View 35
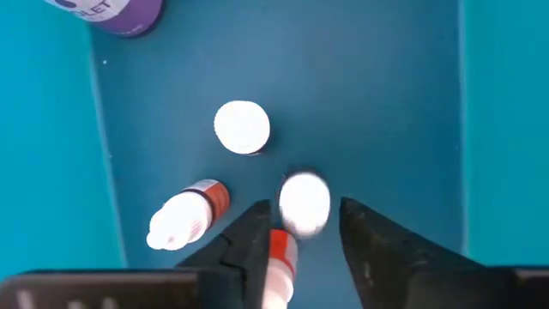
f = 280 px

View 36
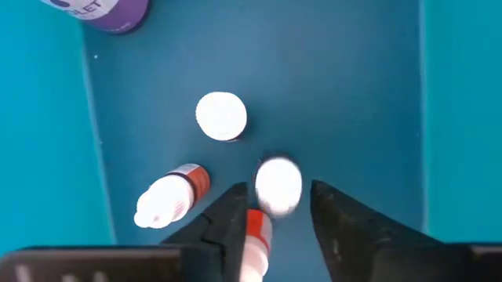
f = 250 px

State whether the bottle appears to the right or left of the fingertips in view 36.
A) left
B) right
A)
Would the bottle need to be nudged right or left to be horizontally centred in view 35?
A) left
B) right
B)
